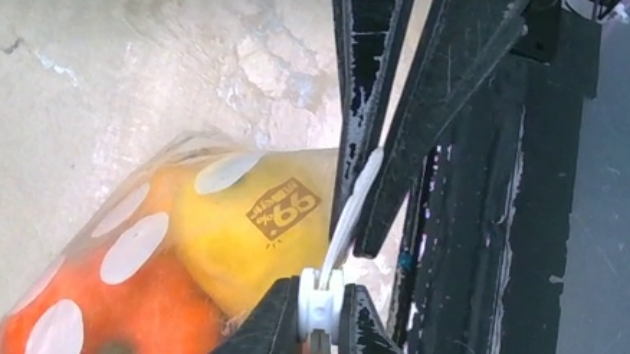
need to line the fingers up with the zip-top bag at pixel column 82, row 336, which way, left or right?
left
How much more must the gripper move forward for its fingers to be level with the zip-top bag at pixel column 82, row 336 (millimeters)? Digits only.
12
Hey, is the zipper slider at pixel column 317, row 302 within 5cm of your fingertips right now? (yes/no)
Yes.
